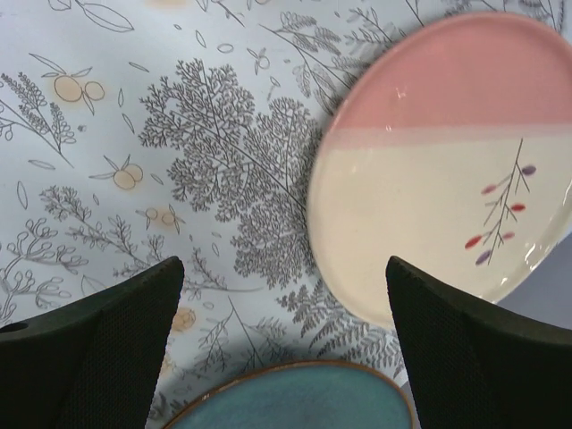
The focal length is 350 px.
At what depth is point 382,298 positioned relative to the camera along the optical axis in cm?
25.0

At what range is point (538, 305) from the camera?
0.300m

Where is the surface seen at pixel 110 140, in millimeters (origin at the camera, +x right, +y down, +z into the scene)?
(-86, -38, 171)

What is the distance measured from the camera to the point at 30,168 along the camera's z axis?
0.166 meters

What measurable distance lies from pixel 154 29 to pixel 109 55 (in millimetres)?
24

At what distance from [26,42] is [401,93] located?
18.2cm

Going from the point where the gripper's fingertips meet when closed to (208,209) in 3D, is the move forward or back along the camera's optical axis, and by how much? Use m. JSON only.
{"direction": "forward", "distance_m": 0.049}

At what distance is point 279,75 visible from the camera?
182mm

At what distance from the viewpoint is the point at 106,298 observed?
95mm

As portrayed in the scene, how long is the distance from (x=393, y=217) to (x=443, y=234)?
4.5 centimetres

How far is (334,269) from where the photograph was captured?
0.747 feet

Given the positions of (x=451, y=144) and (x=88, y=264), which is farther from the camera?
(x=451, y=144)

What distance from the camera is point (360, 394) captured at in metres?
0.252

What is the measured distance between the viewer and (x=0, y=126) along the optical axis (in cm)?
15.7

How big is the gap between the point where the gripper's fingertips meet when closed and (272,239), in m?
0.067

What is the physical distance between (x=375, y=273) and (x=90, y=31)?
0.212m

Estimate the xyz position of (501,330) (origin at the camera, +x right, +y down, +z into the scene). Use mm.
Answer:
(44, 23, 70)

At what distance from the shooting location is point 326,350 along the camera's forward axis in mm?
262

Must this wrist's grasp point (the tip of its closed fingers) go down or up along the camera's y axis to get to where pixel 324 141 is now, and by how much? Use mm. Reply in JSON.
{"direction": "up", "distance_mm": 60}

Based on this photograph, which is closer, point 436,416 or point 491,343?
point 491,343

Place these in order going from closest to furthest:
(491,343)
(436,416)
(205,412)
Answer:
(491,343) < (436,416) < (205,412)

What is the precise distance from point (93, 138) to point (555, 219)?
322 mm

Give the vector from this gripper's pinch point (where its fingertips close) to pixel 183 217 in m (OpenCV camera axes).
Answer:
(-0.056, -0.020, 0.046)

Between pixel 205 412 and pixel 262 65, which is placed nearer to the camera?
pixel 262 65

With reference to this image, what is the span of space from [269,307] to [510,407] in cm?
17.8

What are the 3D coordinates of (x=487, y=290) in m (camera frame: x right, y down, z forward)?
(0.157, 0.057, 0.272)

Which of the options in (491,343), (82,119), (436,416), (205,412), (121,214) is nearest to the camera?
(491,343)
